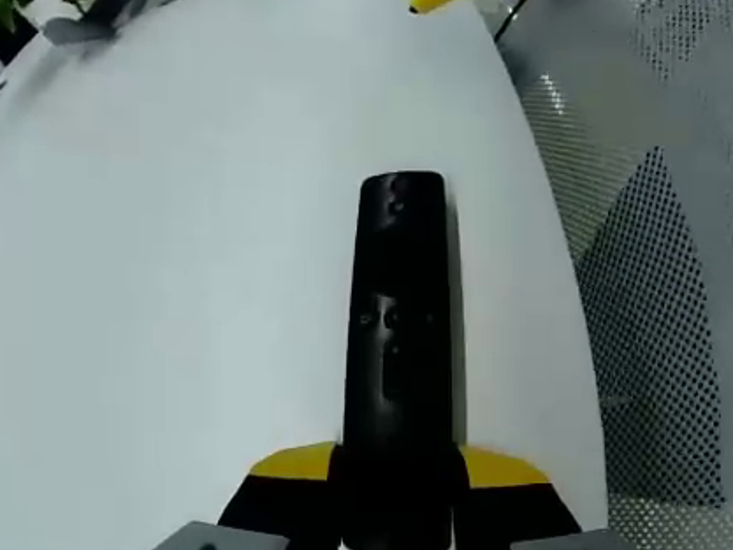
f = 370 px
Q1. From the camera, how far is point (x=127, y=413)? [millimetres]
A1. Roughly 140mm.

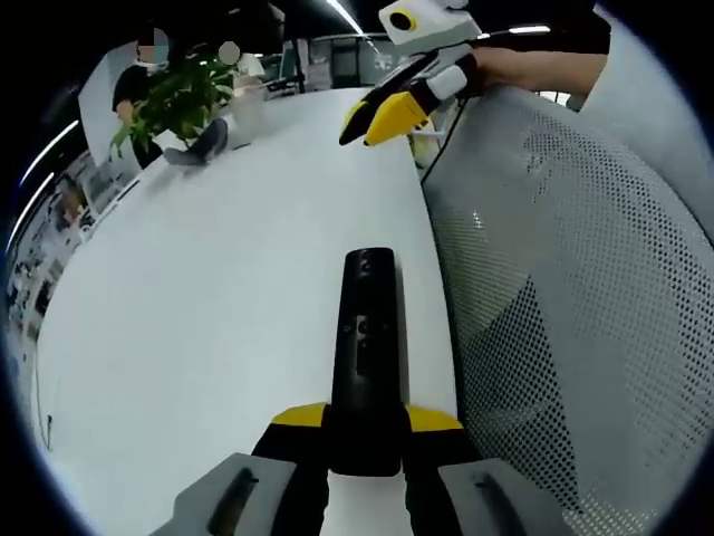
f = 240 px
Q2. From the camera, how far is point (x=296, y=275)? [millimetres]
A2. Roughly 184mm.

